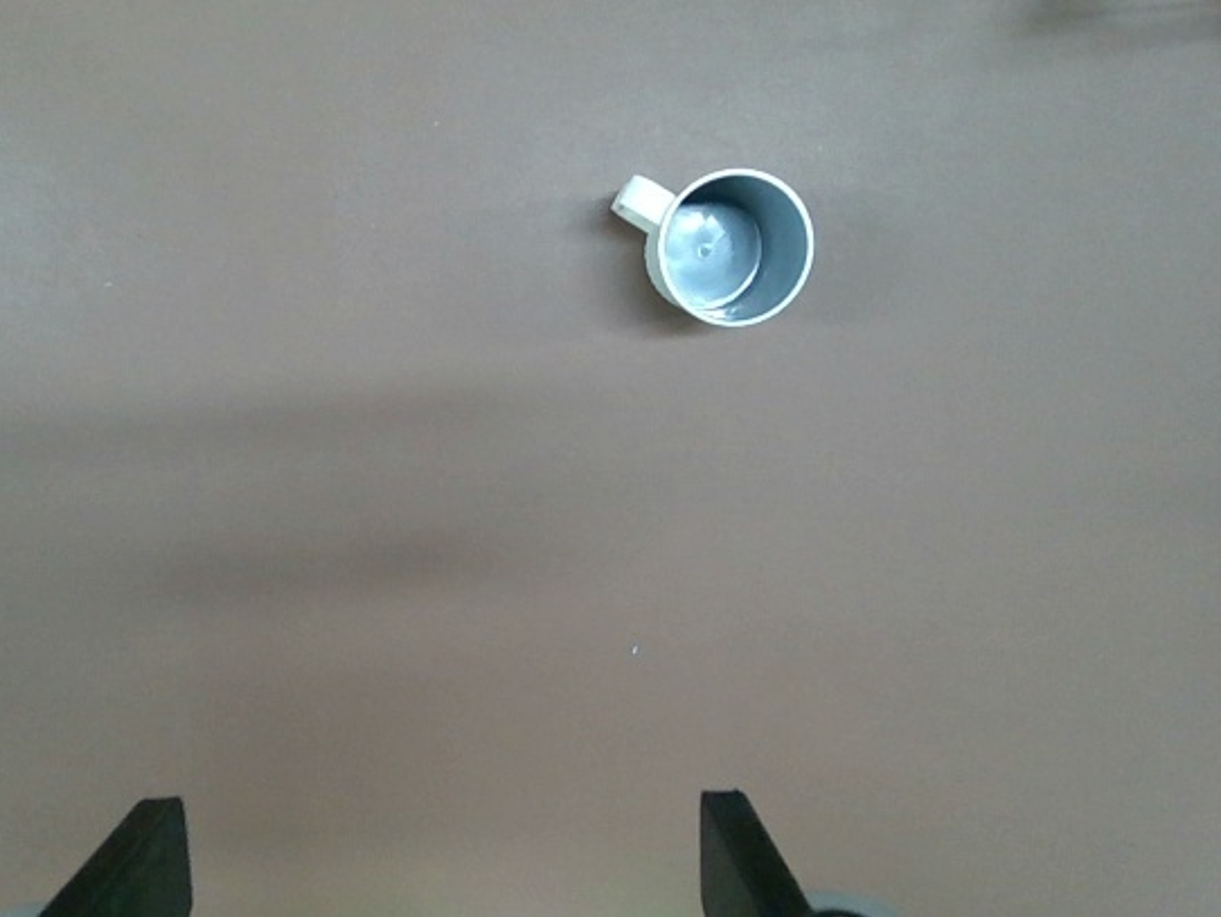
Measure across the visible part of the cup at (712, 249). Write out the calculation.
True span ≈ 9.2 cm
Edges: (646, 254), (813, 242)
Span in pixels = √((813 − 646)² + (254 − 242)²) = 167 px
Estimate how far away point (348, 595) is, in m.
0.620
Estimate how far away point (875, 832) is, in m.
0.648
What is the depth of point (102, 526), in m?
0.616
